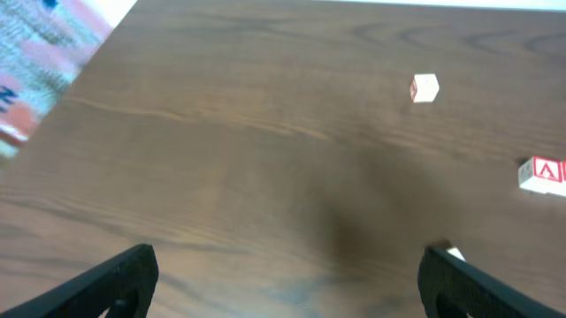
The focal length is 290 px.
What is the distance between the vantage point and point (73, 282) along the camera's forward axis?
0.067 meters

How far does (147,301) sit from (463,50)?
57.7 centimetres

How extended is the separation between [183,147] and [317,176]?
208mm

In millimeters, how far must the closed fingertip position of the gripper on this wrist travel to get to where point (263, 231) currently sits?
273

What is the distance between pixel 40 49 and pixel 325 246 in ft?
2.663

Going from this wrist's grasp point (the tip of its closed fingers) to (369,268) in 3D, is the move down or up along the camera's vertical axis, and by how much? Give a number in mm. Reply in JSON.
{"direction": "down", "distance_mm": 91}

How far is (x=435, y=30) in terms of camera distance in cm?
51.9

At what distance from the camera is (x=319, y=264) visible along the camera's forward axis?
33.6 cm

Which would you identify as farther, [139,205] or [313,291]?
[139,205]

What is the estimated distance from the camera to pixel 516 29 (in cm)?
50.1

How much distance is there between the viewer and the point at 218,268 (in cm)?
34.4

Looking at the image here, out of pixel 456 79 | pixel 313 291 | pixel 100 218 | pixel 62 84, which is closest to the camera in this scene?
pixel 313 291

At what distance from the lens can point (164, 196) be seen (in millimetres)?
398

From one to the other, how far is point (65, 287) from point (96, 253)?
370mm

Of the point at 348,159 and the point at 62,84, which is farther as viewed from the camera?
the point at 62,84

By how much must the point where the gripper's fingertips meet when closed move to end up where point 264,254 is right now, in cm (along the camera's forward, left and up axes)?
(25.2, 2.4, -8.1)

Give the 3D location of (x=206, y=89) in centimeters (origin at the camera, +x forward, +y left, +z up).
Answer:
(49.5, 13.6, 12.1)

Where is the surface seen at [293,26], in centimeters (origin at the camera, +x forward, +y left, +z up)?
(56.1, -1.5, 26.2)

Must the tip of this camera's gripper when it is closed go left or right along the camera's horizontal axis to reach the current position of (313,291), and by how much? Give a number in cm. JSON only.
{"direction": "right", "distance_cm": 3.3}

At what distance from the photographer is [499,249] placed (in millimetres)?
326

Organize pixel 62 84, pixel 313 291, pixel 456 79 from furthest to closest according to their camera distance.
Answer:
pixel 62 84 → pixel 456 79 → pixel 313 291

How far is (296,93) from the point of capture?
472 millimetres

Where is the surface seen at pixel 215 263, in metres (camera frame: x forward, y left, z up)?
(0.347, 0.085, -0.126)

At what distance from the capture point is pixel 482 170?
375mm

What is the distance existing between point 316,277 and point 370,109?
0.260m

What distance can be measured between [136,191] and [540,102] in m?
0.604

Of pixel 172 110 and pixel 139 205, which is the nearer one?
pixel 139 205
